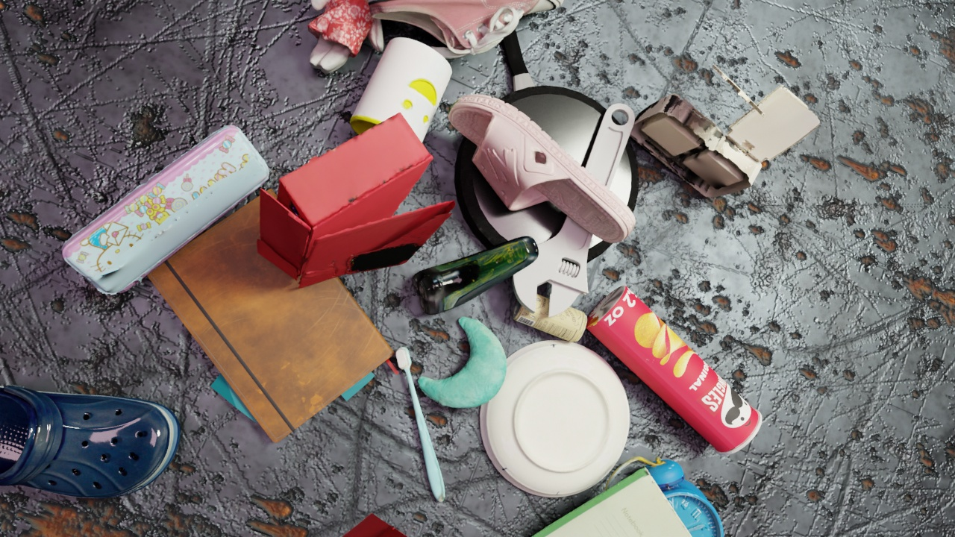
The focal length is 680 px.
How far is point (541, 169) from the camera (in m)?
0.705
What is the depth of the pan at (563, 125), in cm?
82.2
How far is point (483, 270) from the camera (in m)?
0.731
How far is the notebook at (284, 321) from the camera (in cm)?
75.9
